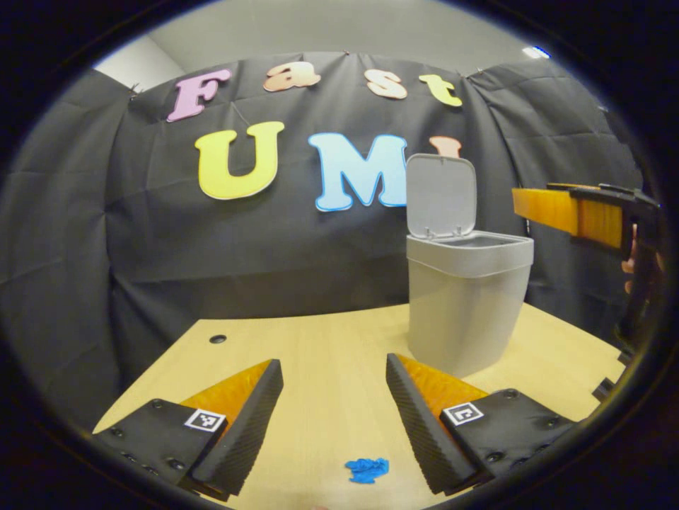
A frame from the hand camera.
distance between the spot at (380,166) and the spot at (326,285) (centimetres): 51.6
which farther the spot at (341,381) or the spot at (247,353): spot at (247,353)
the spot at (172,166) ↔ the spot at (240,326) distance (centimetres): 73.5
the spot at (380,166) camera depth (centimetres): 74.0
